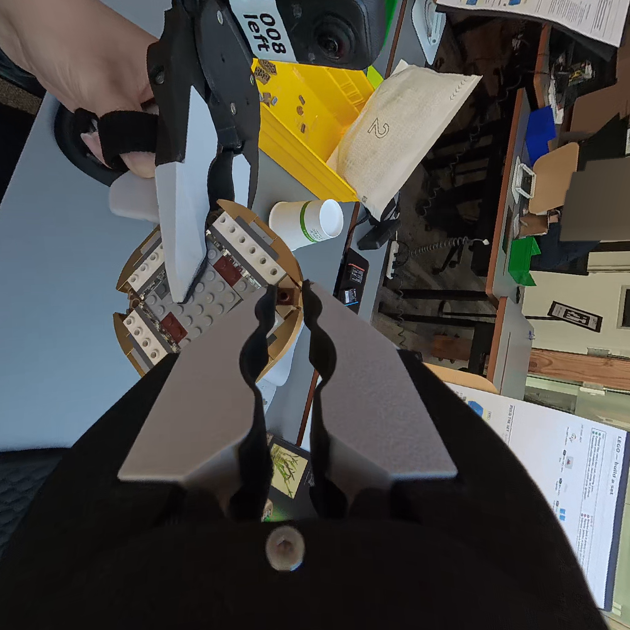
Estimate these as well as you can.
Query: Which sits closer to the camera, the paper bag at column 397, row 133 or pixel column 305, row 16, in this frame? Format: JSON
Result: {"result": "pixel column 305, row 16"}
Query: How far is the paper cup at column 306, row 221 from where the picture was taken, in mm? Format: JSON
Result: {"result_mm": 552}
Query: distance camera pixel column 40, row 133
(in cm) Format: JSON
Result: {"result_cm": 35.3}
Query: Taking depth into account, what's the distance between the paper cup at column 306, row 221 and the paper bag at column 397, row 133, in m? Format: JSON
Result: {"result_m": 0.238}
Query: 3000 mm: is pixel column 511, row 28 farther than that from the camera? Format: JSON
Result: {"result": true}
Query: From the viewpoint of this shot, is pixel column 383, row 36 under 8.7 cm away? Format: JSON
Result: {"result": false}
